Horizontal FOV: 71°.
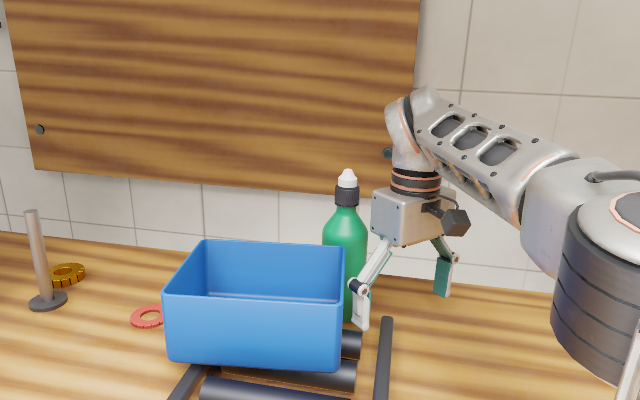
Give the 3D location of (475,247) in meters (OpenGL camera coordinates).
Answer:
(0.364, -0.111, -1.049)

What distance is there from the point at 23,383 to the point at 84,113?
75.6 cm

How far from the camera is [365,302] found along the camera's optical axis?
0.57 m

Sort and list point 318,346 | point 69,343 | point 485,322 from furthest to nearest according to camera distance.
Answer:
point 485,322
point 69,343
point 318,346

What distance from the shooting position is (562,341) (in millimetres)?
266

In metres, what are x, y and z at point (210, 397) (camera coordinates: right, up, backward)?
(-0.116, -0.209, -0.476)

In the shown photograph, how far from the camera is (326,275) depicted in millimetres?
624

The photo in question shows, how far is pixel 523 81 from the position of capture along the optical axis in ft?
3.01

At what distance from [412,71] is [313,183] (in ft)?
1.08

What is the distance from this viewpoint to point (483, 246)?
1.04 meters

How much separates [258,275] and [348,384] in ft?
0.66

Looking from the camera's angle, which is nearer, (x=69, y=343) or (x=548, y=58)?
(x=69, y=343)

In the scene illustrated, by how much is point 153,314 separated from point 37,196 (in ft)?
2.65

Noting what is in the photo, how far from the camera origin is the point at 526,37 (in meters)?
0.89

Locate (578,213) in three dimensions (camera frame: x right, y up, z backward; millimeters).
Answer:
(148, -8, -257)

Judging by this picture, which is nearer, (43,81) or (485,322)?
(485,322)

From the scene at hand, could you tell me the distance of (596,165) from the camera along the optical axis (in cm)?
32.3

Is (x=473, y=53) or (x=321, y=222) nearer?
(x=473, y=53)

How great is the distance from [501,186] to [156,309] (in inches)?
20.69

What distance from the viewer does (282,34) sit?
0.95 meters

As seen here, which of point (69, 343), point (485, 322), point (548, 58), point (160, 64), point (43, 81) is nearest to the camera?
point (69, 343)

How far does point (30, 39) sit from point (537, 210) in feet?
3.92

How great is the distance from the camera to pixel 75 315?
65.6cm
